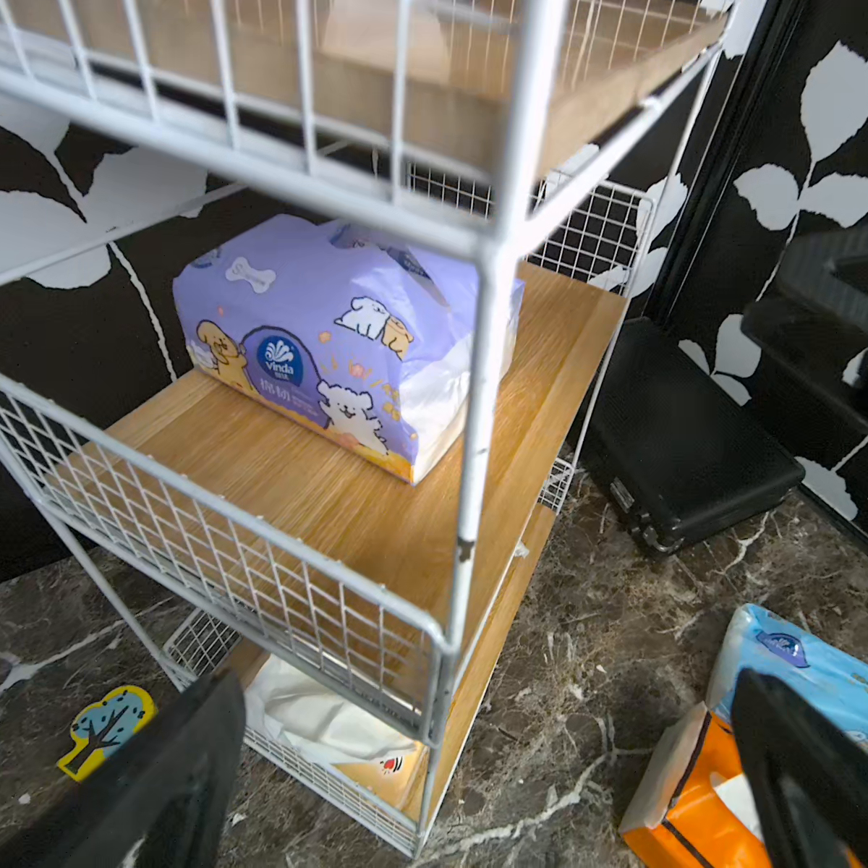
Q: Does the TCP fall short of the blue pack at [858, 697] after 10 inches along its heading?
A: No
Q: how much to move the arm left or right and up or down so it lines up with the blue pack at [858, 697]
A: 11.6 inches to the right; 10.9 inches down
